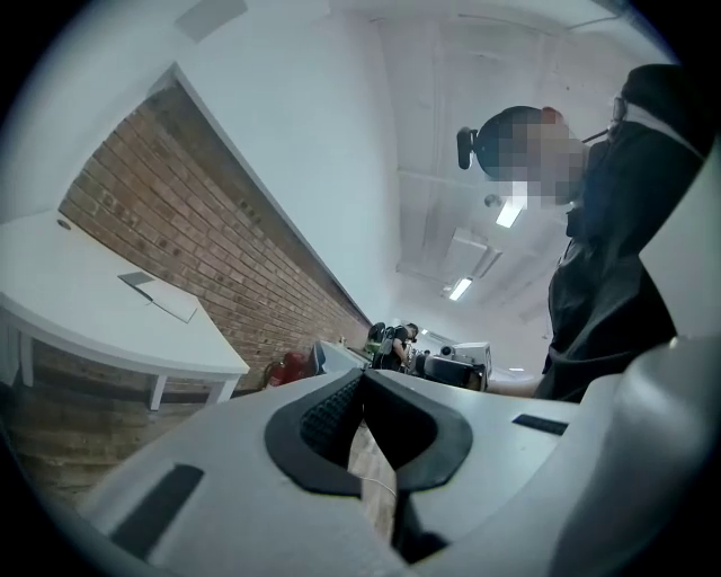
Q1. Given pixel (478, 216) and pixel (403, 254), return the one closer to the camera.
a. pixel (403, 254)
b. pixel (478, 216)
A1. b

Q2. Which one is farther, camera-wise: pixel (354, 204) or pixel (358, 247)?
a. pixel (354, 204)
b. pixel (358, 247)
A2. b

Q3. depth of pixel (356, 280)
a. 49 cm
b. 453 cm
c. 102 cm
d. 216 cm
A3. d

